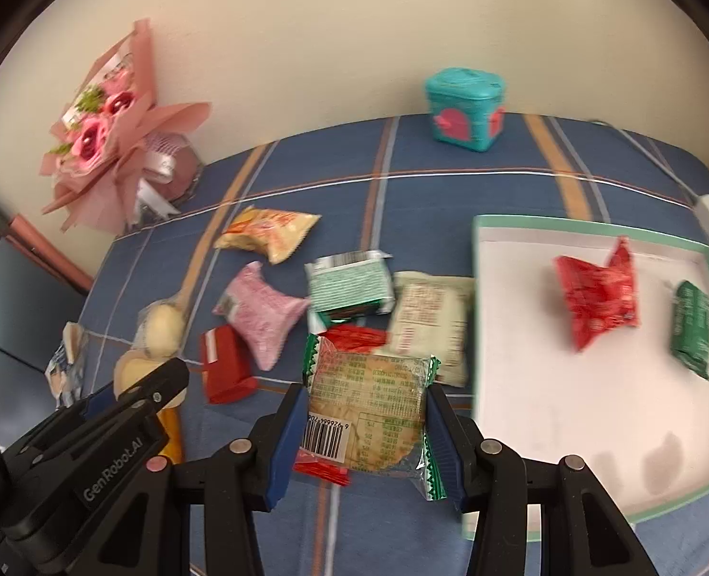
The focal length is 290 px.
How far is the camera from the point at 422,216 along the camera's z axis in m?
0.264

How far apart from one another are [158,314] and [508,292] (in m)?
0.334

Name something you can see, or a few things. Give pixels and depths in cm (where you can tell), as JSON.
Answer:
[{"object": "green-edged cracker packet", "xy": [368, 401], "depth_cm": 10.9}, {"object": "green packet", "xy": [691, 327]}, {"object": "teal box", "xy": [466, 108], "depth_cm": 25.2}, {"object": "white tray", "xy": [523, 358], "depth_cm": 17.8}, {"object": "cup", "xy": [130, 372], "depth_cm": 13.6}, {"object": "red packet", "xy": [597, 294], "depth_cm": 14.4}]

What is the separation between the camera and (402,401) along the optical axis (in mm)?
106

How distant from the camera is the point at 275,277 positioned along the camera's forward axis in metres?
0.283

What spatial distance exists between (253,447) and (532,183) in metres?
0.316

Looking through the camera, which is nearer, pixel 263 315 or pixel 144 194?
pixel 263 315

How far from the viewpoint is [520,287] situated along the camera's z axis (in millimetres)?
204

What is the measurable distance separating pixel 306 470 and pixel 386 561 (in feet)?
0.297

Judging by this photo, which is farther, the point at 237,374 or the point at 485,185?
the point at 485,185

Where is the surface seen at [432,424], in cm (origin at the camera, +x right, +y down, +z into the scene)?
(2.8, 4.8, 9.3)

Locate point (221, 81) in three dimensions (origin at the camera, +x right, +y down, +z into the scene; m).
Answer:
(-0.213, -0.336, 0.349)

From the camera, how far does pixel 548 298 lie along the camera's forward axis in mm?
192

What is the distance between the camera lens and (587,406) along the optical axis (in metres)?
0.145

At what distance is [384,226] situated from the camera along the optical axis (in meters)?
0.272

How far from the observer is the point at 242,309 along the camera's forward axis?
0.227 m

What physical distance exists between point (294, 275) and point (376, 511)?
8.45 inches

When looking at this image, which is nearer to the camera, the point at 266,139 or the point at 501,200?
the point at 501,200
